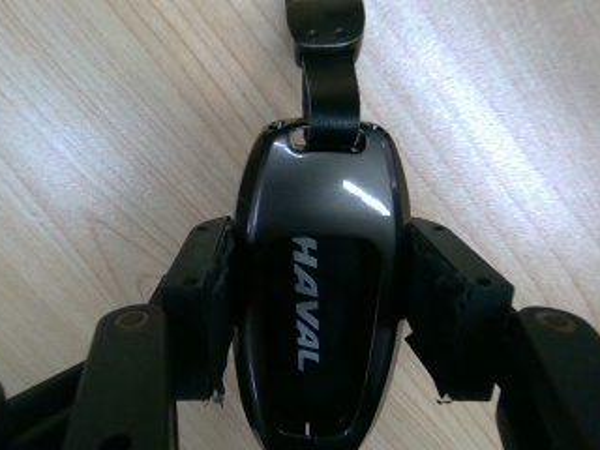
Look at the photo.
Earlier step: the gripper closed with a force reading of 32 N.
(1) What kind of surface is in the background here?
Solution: A light wood-grain surface
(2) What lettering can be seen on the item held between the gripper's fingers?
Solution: It has the word "HAVAL" in silvery-grey capital letters running along its length.
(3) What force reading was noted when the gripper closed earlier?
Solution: 32 N
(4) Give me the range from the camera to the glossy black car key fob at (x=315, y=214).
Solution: 8.2 cm
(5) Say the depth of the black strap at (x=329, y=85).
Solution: 8.0 cm
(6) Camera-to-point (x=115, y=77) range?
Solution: 13.5 cm
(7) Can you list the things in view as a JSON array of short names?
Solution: ["black key fob", "black strap", "gripper fingers", "wood-grain surface"]
